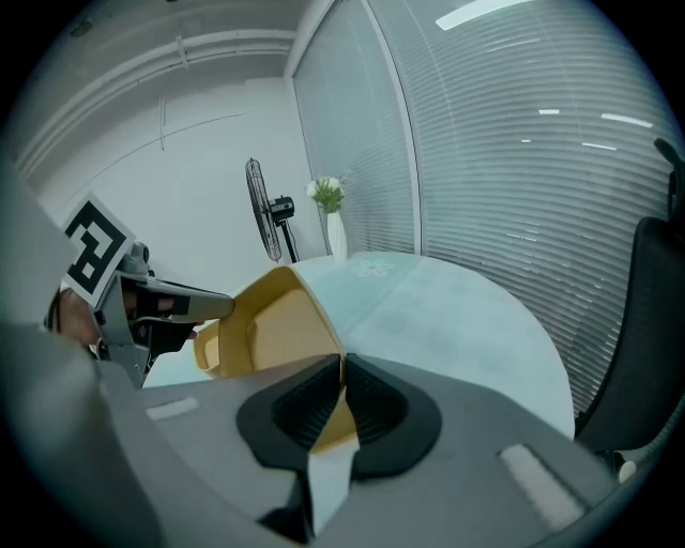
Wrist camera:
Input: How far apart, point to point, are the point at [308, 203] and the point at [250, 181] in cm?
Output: 74.6 cm
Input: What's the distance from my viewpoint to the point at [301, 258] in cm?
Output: 165.2 cm
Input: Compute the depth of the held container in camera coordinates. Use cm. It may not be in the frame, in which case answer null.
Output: 17.7 cm
